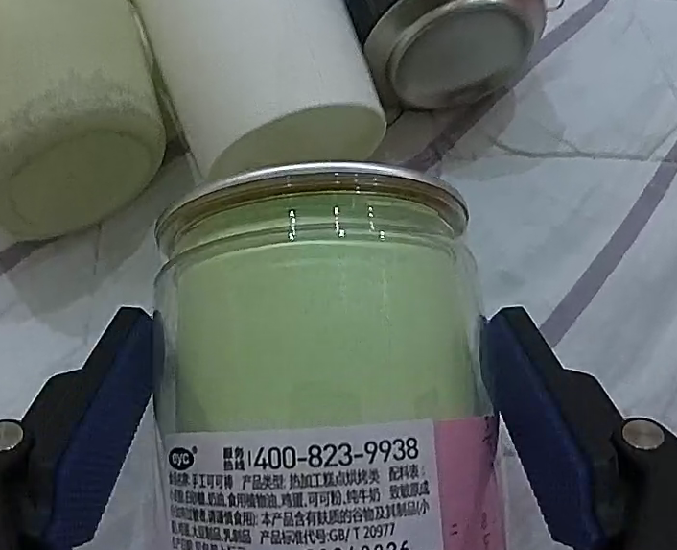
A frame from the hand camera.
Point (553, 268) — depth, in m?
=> 0.174 m
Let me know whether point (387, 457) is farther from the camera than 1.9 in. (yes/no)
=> yes
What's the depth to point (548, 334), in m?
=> 0.166 m
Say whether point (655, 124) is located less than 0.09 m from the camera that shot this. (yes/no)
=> no
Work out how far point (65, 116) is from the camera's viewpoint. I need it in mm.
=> 126 mm
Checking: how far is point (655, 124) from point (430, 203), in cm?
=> 14.5 cm
